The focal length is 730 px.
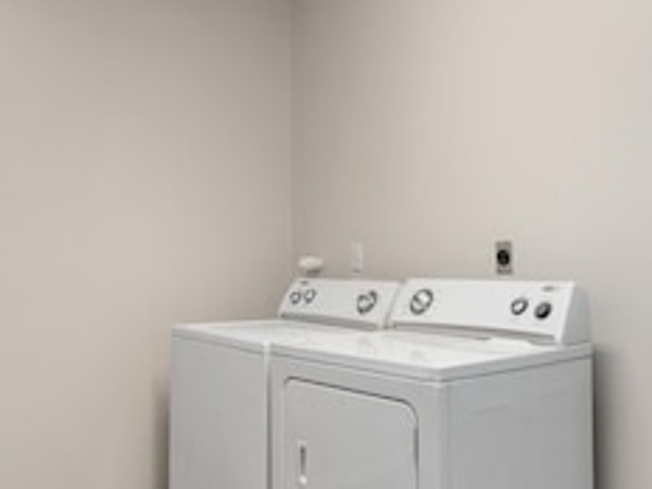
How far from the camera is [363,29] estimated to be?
10.3 feet

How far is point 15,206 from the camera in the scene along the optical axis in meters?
2.78

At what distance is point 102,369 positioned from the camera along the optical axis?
9.65 feet

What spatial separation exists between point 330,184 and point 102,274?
1.05 meters

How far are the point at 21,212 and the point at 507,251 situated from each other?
179 cm

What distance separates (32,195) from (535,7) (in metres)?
1.92

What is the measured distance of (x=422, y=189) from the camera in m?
2.81

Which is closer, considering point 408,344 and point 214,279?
point 408,344

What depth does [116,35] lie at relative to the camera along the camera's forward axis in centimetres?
304

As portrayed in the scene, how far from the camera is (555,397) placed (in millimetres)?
1995

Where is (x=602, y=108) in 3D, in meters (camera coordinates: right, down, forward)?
(0.83, -0.40, 2.18)

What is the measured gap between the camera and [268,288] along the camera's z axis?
3.45m

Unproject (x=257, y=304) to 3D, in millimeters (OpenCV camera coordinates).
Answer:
(-312, 294, 3412)

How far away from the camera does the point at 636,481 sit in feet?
6.74

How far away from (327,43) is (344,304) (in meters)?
1.23

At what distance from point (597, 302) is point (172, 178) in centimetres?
183

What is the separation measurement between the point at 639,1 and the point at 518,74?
0.44m

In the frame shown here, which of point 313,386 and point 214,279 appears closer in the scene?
point 313,386

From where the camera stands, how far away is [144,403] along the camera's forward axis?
303 cm

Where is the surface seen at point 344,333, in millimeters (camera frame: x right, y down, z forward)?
(73, 329, 2626)
